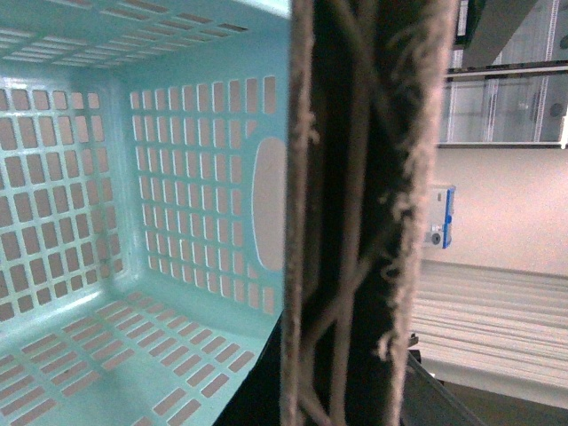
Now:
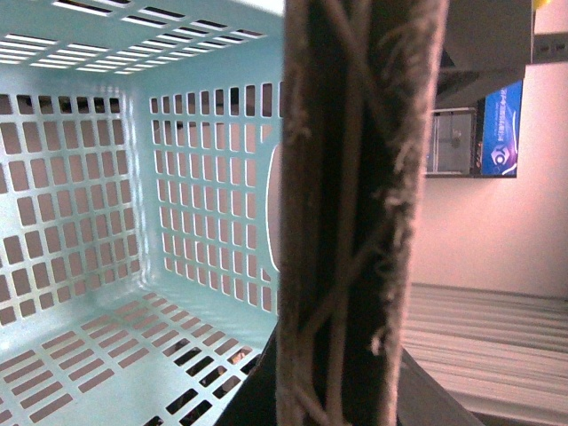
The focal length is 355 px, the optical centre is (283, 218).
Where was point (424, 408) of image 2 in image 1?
on the gripper
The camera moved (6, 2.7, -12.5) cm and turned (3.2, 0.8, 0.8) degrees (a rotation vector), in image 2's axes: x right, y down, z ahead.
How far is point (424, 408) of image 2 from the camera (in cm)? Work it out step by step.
Same point in image 1: it moves with the camera, so can't triangulate
Depth by eye ≈ 5.7 cm
